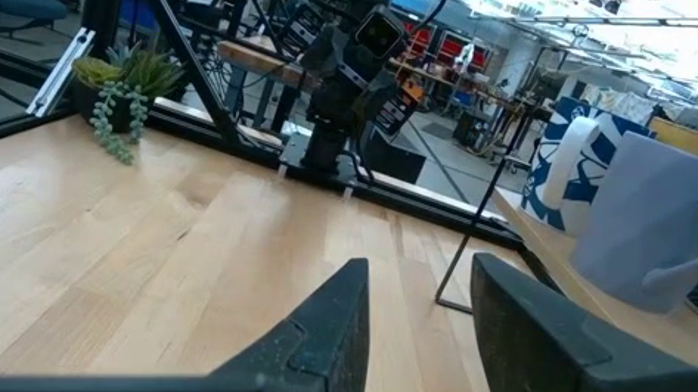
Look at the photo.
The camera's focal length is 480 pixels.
What is the Euclidean distance between the surface at (256,158) and the surface at (261,19)? Roughly is fine. Reply in plain English. Answer: The straight-line distance between the surface at (256,158) and the surface at (261,19) is 163 centimetres.
Which of the surface at (552,388) or the surface at (45,361) is the shorter distance from the camera? Reply in plain English. Answer: The nearer to the camera, of the surface at (552,388) and the surface at (45,361), is the surface at (552,388).
From the camera's point of view, is the surface at (375,258) or the surface at (261,19) farther away? Reply in plain English. Answer: Ranking the surface at (261,19) and the surface at (375,258) by depth, the farther comes out as the surface at (261,19).
Which object, the surface at (365,58) or the surface at (256,158), has more distance to the camera? Reply in plain English. Answer: From the camera's viewpoint, the farther of the surface at (365,58) and the surface at (256,158) is the surface at (256,158).
Could you estimate how far the surface at (673,255) is from the camera? Roughly is fine. Reply in plain English. Answer: Looking through the camera, the surface at (673,255) is about 29 centimetres away.
What distance separates the surface at (365,58) from the surface at (45,361)? Roughly is fine. Reply in plain English. Answer: The surface at (365,58) and the surface at (45,361) are 46 centimetres apart.
